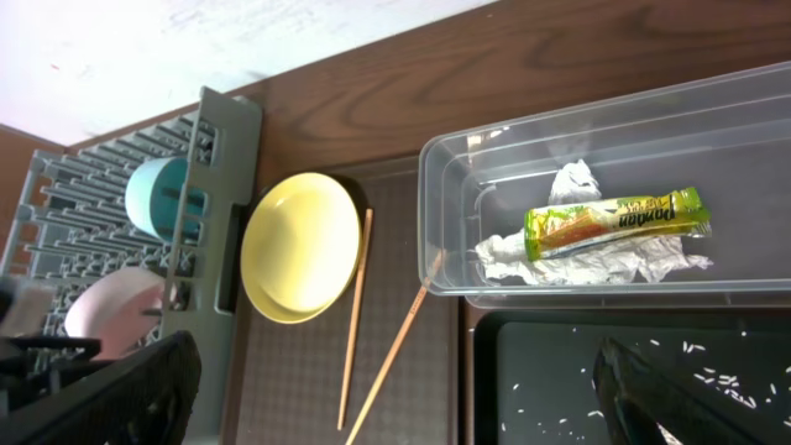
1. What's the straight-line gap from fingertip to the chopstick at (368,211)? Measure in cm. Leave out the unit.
37.6
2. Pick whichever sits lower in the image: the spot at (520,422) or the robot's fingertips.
the spot at (520,422)
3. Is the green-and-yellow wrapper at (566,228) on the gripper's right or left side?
right
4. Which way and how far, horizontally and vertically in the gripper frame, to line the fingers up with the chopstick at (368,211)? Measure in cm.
left by 2.9, then down by 11.4
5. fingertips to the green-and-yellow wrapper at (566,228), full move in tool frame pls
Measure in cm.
right by 14.3, then down by 7.2, then forward by 22.9
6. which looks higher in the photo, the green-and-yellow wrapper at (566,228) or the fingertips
the green-and-yellow wrapper at (566,228)
